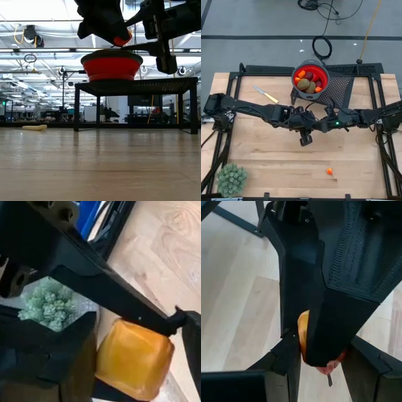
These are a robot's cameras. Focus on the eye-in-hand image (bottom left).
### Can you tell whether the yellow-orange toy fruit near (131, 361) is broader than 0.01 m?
yes

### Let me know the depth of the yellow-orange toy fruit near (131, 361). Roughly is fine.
about 0.10 m

